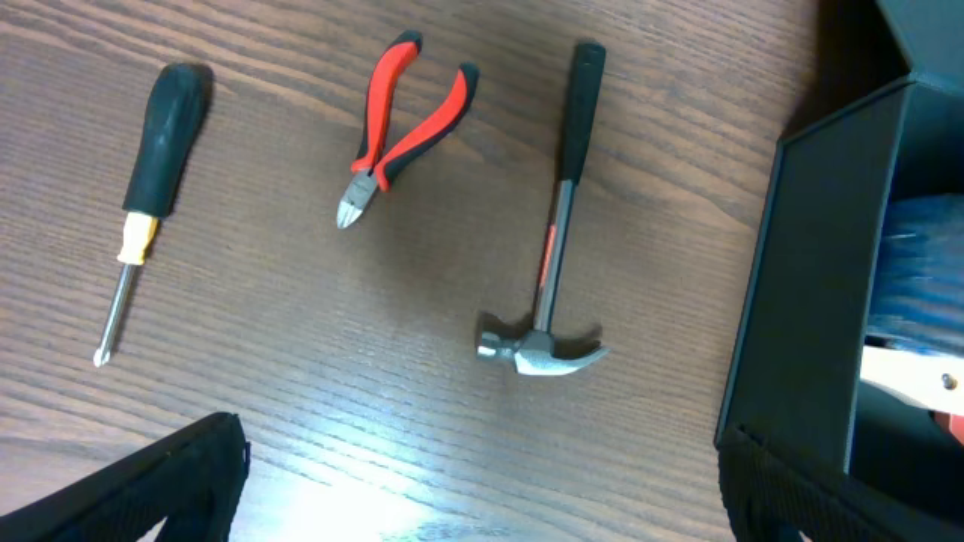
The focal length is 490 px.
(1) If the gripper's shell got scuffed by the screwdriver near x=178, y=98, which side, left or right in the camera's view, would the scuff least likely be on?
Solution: Right
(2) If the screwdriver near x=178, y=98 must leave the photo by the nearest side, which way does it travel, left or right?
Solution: Left
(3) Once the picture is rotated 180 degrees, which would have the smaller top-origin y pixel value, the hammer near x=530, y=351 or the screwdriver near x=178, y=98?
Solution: The hammer
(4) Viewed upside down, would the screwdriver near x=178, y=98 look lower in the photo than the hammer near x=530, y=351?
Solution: Yes
